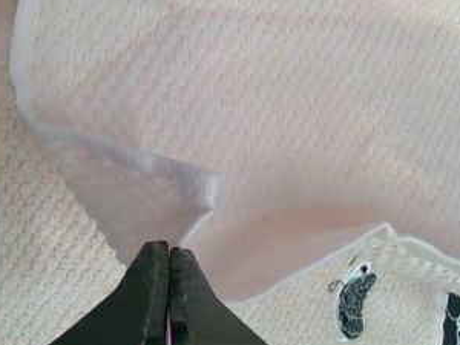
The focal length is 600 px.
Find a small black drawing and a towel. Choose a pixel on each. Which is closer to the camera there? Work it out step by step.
Small black drawing: at (358, 282), depth ≈ 29.2 cm
Towel: at (273, 49), depth ≈ 25.1 cm
Comparison: 25.1 < 29.2
Answer: towel
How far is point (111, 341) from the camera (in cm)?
8.7
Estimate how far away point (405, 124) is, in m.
0.281
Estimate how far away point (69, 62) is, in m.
0.214
